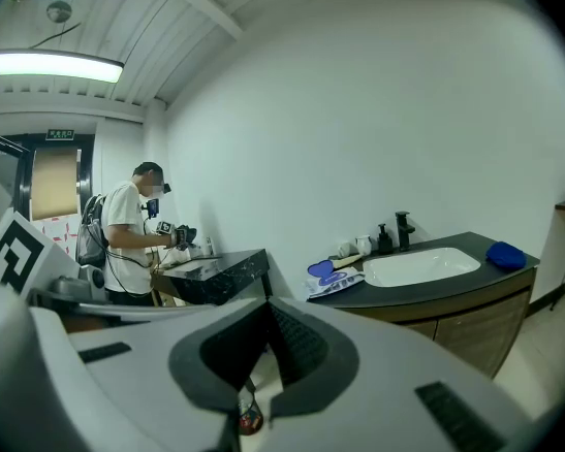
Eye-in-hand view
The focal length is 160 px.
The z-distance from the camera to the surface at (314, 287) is 20.4 inches.
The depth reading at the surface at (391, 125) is 24.6 inches.
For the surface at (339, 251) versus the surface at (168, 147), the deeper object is the surface at (168, 147).
